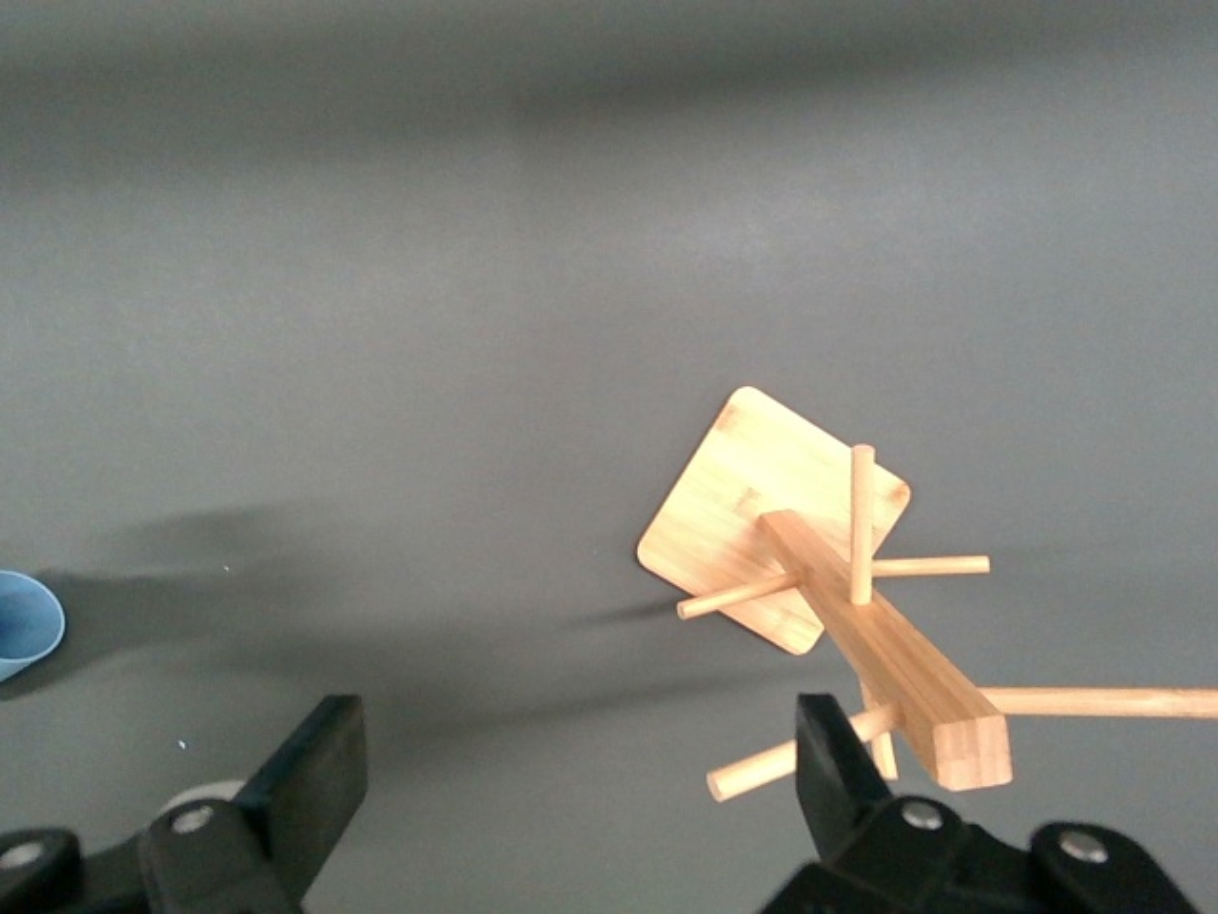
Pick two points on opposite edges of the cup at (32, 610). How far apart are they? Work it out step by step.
Actual size: about 6.7 cm
Opposite edges: (32, 577), (32, 663)
Size in the image = 663 - 577 = 86 px
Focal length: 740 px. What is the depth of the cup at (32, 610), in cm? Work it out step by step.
Depth = focal length * actual size / size in the image = 740 * 6.7 / 86 = 57.7 cm
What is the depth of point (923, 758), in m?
0.256
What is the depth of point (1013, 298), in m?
0.552
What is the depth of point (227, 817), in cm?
10.7
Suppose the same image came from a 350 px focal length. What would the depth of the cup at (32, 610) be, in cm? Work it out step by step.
Depth = focal length * actual size / size in the image = 350 * 6.7 / 86 = 27.3 cm
